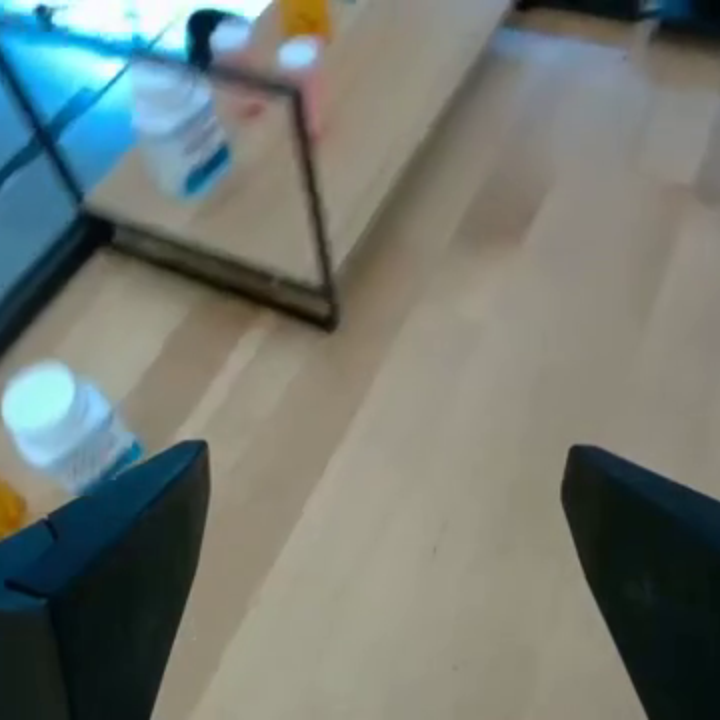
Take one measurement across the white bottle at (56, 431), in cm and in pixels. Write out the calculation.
Real size ≈ 5.0 cm
Opposite edges: (22, 457), (104, 396)
Size in pixels = √((104 − 22)² + (457 − 396)²) = 102 px
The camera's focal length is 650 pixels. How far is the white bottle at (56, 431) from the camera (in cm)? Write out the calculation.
Depth = focal length × real size ÷ size in pixels = 650 × 5.0 ÷ 102 = 31.9 cm
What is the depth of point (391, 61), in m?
0.502
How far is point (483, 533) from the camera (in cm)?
34.8
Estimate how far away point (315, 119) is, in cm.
47.5
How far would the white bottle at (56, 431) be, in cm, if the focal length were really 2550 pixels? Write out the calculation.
Depth = focal length × real size ÷ size in pixels = 2550 × 5.0 ÷ 102 = 125.0 cm
